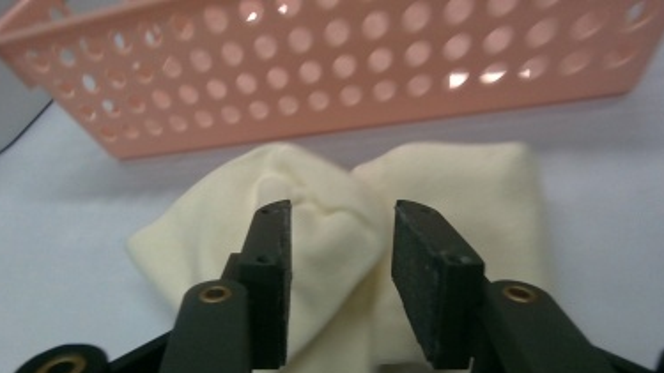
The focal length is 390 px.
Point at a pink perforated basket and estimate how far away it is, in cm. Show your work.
Position in the image: (179, 75)
Opposite edges: (22, 78), (638, 78)
Span in the image = 638 − 22 = 616 px
Real span ≈ 27.2 cm
Distance = focal length × real span ÷ span in the image = 390 × 27.2 ÷ 616 = 17.2 cm
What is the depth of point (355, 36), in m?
0.149
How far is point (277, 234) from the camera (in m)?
0.085
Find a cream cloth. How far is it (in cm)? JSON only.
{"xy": [473, 181], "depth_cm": 10.8}
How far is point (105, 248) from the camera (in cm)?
18.8
